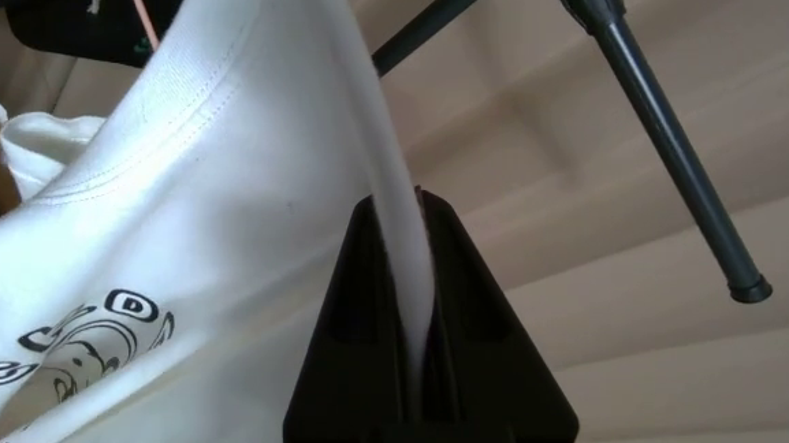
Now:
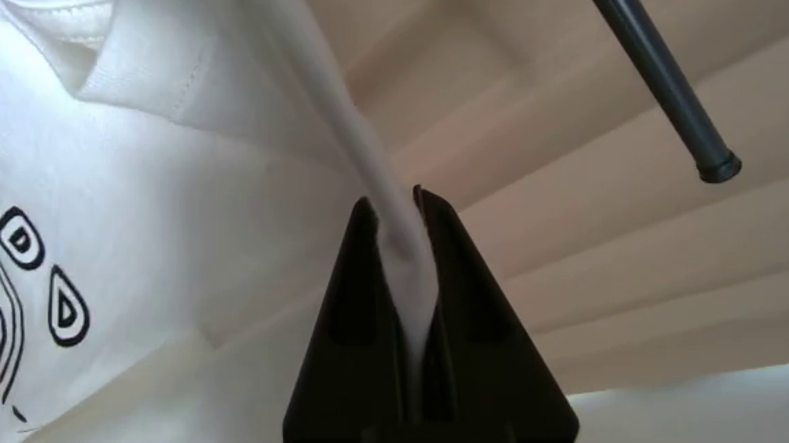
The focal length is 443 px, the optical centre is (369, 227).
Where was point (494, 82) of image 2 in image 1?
[539, 180]
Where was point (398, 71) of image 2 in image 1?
[452, 157]
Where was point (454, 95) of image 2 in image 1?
[501, 185]
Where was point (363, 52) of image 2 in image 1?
[423, 135]
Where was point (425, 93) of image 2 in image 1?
[474, 180]
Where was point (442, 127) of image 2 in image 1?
[485, 213]
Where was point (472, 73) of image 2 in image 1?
[520, 168]
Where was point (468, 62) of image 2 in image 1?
[518, 158]
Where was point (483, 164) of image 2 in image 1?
[519, 253]
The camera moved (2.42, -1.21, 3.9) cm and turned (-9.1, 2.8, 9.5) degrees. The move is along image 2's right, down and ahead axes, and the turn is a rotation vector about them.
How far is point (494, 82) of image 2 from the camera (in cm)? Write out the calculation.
In image 1: (539, 180)
Lens distortion: small
With the camera's turn undone = (539, 180) rotated by (9.1, -2.8, -9.5) degrees = (504, 82)
Shift in x = 504 - 494 = 10 px
Pixels from centre = 504 - 369 = 135 px
Depth = (focal length * move right - pixels from centre * move ahead) / shift = (443 * 2.42 - 135 * 3.9) / 10 = (1072.06 - 526.5) / 10 = 545.56 / 10 = 54.6 cm
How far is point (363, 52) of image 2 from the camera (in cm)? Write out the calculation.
In image 1: (423, 135)
Lens distortion: small
With the camera's turn undone = (423, 135) rotated by (9.1, -2.8, -9.5) degrees = (381, 53)
Shift in x = 381 - 363 = 18 px
Pixels from centre = 381 - 369 = 12 px
Depth = (focal length * move right - pixels from centre * move ahead) / shift = (443 * 2.42 - 12 * 3.9) / 18 = (1072.06 - 46.8) / 18 = 1025.26 / 18 = 57.0 cm
